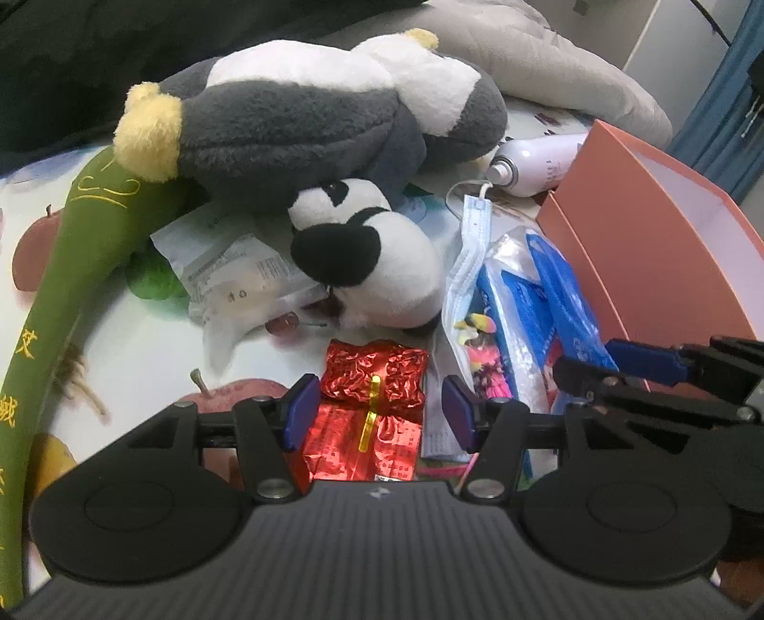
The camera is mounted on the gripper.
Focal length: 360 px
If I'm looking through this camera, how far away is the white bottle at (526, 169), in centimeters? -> 30 centimeters
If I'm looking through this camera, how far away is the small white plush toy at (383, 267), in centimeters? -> 15 centimeters
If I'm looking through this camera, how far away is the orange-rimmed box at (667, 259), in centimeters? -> 18 centimeters
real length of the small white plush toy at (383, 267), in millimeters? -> 96 millimeters
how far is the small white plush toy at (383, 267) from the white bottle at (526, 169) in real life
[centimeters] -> 23 centimeters
